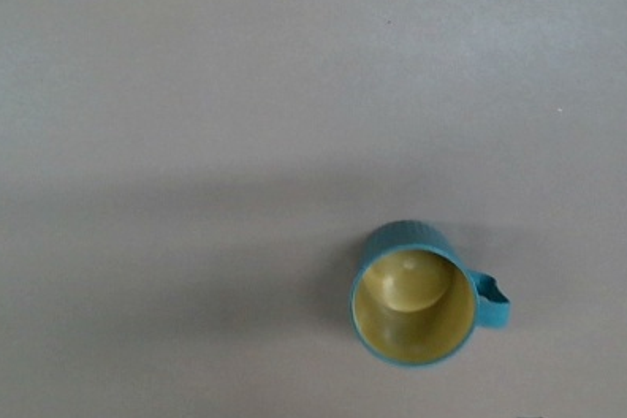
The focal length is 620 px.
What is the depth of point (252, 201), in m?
0.469
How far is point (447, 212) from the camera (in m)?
0.467
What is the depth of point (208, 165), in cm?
46.5
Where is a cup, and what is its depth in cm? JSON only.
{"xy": [420, 301], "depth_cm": 47.4}
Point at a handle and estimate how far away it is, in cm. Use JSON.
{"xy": [493, 304], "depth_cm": 39.5}
